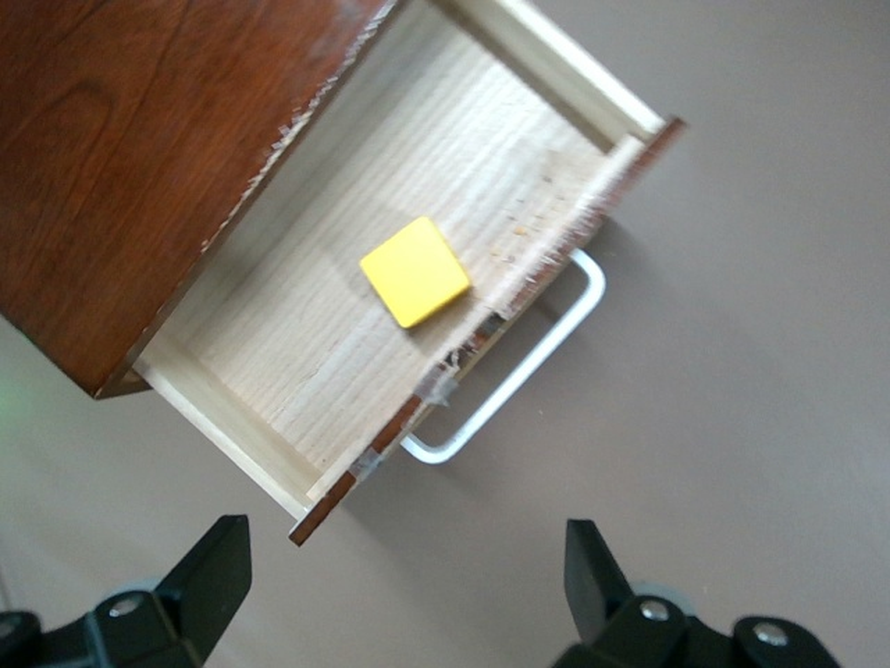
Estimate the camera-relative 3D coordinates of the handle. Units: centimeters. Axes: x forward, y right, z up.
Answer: (34.4, -1.3, -7.5)
